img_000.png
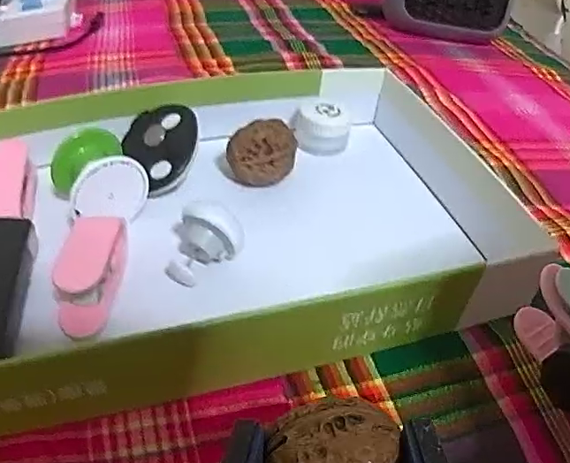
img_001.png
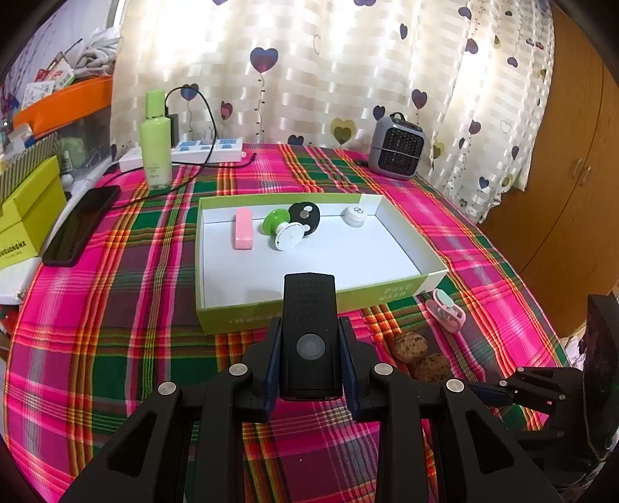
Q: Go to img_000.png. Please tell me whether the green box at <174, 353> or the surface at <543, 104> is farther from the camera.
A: The surface at <543, 104>
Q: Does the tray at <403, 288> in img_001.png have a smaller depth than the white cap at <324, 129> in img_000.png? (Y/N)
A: Y
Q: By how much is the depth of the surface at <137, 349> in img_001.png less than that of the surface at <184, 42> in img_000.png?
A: 0.243 metres
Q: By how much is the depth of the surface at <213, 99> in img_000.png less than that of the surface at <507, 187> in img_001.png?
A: 0.460 metres
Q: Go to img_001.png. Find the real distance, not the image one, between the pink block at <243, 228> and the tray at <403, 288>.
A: Approximately 0.164 metres
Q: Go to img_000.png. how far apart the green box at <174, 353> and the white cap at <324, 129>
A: Approximately 0.149 metres
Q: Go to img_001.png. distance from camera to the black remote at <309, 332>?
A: Approximately 0.106 metres
